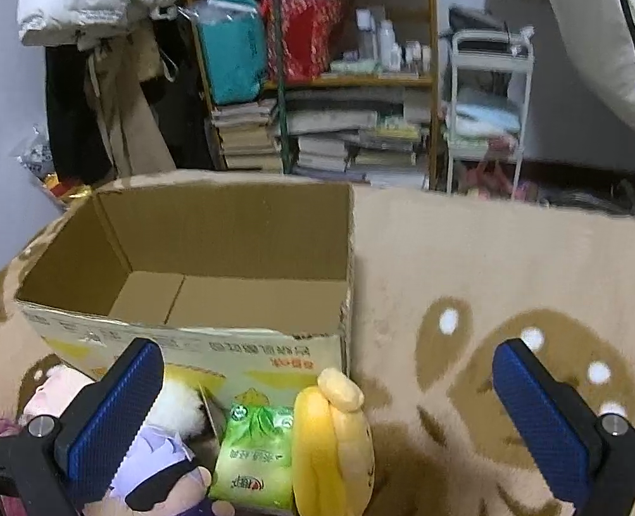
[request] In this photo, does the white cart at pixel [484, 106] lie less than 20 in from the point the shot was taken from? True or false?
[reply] False
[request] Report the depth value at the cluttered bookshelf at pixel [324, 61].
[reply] Approx. 38.8 in
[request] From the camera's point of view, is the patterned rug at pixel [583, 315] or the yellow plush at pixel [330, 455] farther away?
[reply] The patterned rug
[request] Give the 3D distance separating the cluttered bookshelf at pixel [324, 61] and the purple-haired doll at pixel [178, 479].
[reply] Approx. 41.1 in
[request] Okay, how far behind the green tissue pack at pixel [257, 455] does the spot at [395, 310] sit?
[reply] Approx. 4.7 in
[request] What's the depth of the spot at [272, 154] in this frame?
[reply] Approx. 45.2 in
